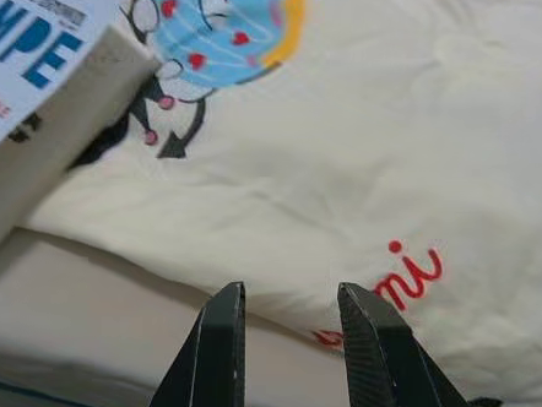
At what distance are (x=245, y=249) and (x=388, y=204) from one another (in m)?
0.08

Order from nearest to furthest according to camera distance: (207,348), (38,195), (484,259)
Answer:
1. (207,348)
2. (484,259)
3. (38,195)

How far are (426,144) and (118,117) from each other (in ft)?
0.64

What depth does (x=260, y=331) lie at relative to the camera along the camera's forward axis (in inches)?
11.93

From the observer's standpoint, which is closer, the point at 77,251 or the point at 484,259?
the point at 484,259

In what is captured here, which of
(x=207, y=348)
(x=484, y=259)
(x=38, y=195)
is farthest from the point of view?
(x=38, y=195)

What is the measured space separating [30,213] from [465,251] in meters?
0.26

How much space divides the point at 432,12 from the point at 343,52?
68 mm

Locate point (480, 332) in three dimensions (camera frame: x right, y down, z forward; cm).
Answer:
(11.5, 7.1, 27.3)

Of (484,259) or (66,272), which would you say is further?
(66,272)

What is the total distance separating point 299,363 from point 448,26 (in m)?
0.24

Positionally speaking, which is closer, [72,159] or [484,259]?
[484,259]

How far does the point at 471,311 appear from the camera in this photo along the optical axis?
0.27m

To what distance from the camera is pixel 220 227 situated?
28.8cm

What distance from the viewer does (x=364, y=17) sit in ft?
1.10

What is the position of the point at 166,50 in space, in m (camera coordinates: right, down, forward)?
(-0.069, -0.101, 0.332)

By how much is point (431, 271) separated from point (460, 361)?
0.05m

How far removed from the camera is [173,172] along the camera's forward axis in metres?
0.31

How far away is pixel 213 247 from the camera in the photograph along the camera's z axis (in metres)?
0.28

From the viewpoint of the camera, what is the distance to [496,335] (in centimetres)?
27.3

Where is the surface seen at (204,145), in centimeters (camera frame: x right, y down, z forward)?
(-4.1, -3.6, 31.0)

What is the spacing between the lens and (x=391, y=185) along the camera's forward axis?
28.4 centimetres

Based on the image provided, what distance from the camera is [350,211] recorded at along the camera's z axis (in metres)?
0.28
